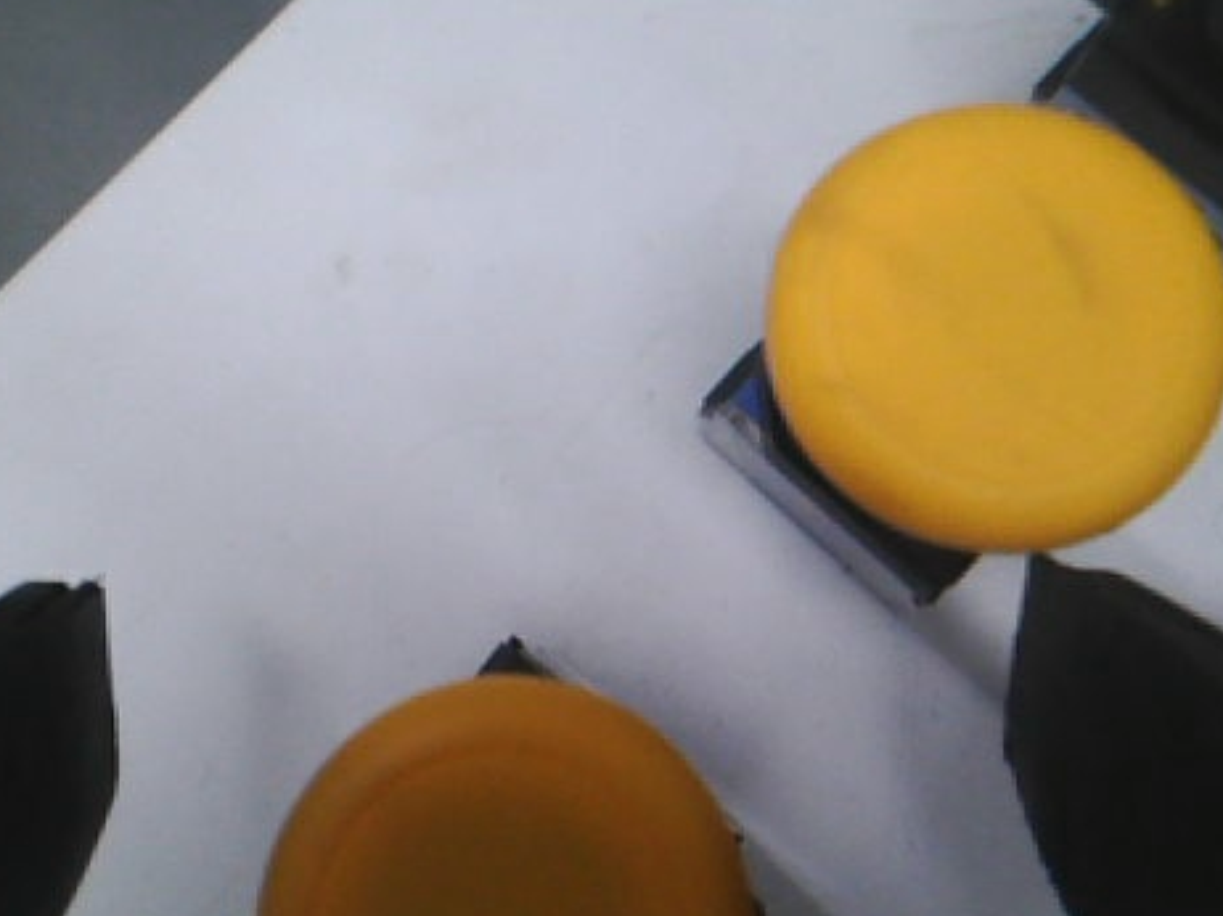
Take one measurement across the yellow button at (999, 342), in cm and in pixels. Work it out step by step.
Physical span ≈ 3.8 cm
Edges: (999, 107), (999, 549)
Span in the image = 549 - 107 = 442 px
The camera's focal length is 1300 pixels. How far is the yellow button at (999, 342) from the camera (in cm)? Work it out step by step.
Distance from the camera = focal length · physical span / span in the image = 1300 · 3.8 / 442 = 11.2 cm
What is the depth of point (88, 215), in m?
0.19
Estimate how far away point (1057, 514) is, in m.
0.10
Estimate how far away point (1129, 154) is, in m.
0.11
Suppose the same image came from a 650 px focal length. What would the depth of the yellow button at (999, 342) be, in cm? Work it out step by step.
Distance from the camera = focal length · physical span / span in the image = 650 · 3.8 / 442 = 5.6 cm
